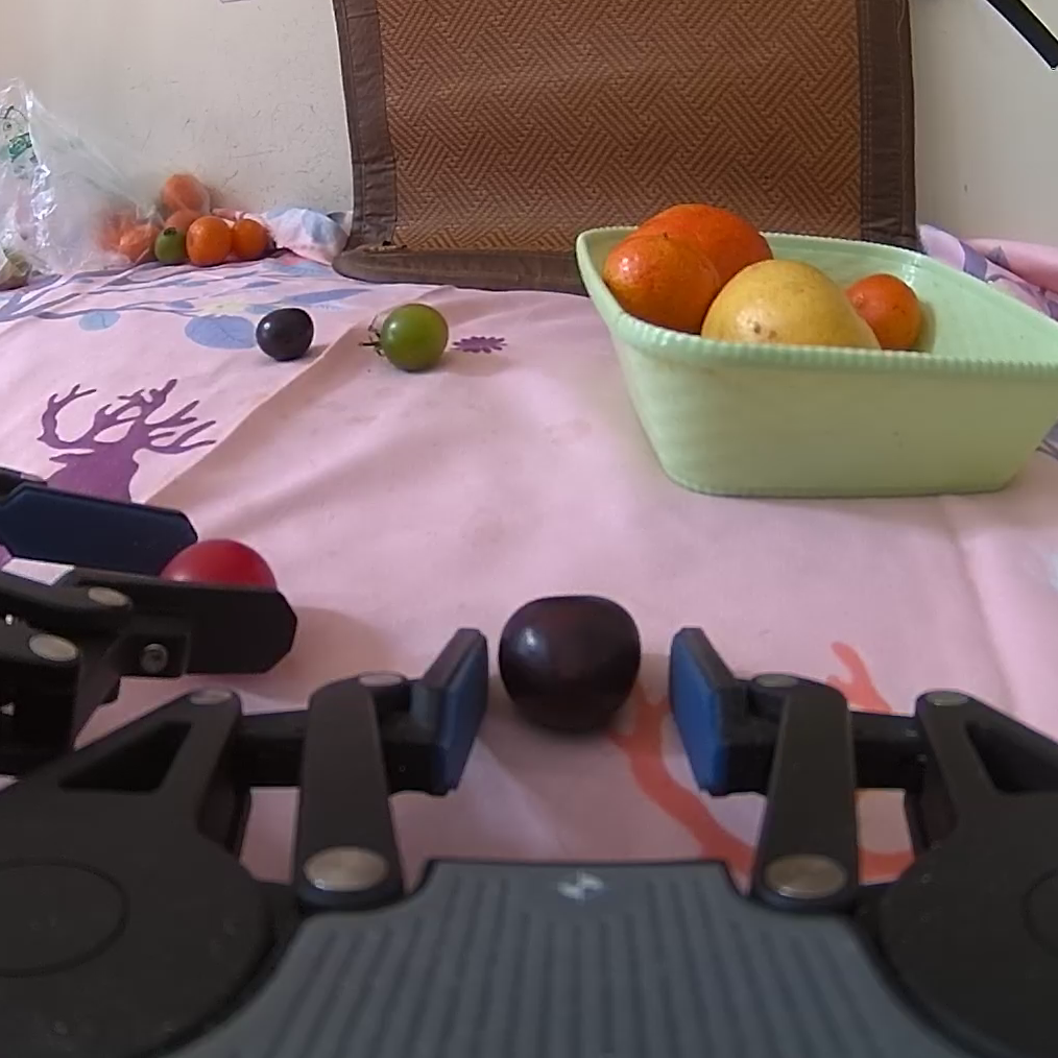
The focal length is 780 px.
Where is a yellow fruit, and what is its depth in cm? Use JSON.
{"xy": [779, 299], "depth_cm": 22.2}
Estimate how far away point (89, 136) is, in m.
0.575
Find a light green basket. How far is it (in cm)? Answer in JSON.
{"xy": [954, 417], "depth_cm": 21.4}
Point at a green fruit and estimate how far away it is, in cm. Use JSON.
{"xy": [409, 337], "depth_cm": 31.2}
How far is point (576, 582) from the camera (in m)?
0.198
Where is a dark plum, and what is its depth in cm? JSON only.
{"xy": [571, 652], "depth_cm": 14.5}
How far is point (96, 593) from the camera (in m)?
0.113
